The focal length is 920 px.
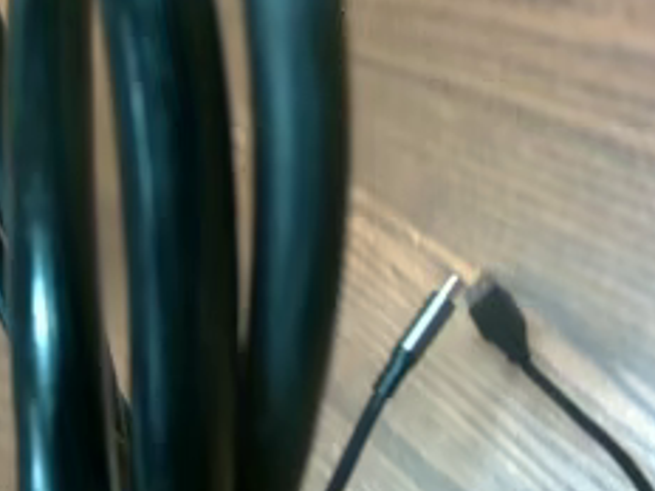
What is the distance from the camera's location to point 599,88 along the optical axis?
404mm

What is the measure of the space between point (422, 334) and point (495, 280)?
0.119 feet

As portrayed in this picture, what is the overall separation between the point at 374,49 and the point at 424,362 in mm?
150

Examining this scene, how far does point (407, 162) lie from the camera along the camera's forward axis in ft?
1.375

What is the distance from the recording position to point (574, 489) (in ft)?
1.176

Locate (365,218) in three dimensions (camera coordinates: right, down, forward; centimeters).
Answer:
(1.5, -1.2, 41.7)

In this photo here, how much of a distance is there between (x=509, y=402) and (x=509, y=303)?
4.0 cm

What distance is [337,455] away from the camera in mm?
387

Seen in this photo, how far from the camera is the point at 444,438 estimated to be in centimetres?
37.7

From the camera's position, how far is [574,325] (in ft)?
1.236

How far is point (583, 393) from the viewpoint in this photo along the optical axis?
0.368 m

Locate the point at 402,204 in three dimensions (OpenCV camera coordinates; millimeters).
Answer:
(30, -18, 414)

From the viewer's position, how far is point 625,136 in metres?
0.394

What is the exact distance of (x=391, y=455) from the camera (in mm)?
381

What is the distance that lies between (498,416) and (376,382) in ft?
0.163

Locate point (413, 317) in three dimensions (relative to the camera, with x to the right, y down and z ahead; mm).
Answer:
(34, 30, 396)
